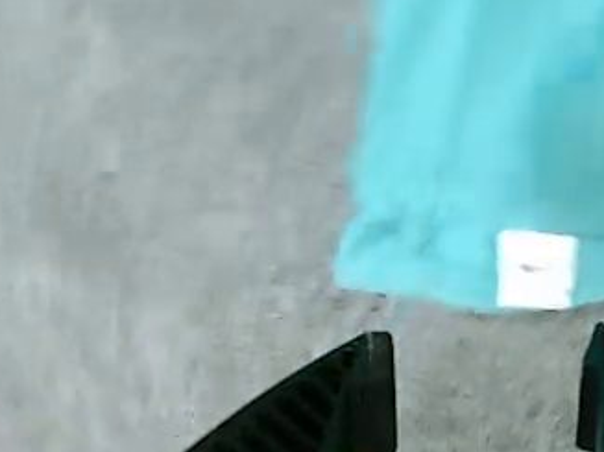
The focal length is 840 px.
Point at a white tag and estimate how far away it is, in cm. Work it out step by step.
Location: (536, 268)
Endpoints: (499, 270), (575, 270)
Span in the image = 575 - 499 = 76 px
Actual span ≈ 1.7 cm
Distance = focal length · actual span / span in the image = 840 · 1.7 / 76 = 18.8 cm
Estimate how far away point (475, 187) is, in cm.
18.5
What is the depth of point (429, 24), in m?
0.174
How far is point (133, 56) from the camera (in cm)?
17.7
